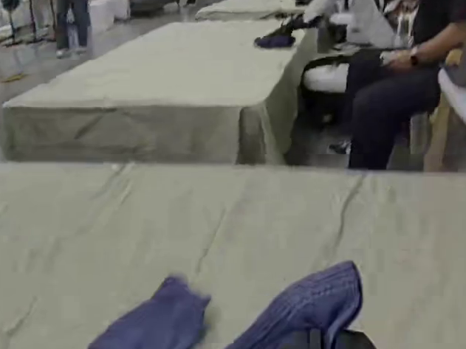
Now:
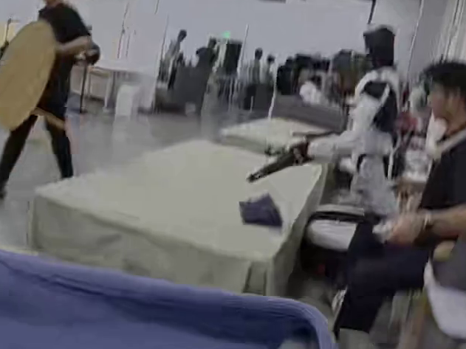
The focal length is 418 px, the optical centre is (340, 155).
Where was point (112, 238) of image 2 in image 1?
[90, 126]
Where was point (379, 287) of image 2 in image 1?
[391, 117]
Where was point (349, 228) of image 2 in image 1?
[348, 66]
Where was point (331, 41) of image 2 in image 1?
out of view
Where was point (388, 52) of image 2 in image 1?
out of view
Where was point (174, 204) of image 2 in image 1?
[152, 78]
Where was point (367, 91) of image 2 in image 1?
out of view
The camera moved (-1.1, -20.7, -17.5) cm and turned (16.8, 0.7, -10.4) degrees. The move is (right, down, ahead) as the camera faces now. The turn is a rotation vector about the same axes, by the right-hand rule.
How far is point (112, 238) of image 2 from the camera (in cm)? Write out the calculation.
Same point in image 1: (90, 126)
Lens distortion: too large to triangulate
Depth by eye ≈ 150.6 cm
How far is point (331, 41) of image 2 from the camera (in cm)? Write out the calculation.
Same point in image 1: out of view, so can't triangulate
Depth by eye ≈ 731.9 cm
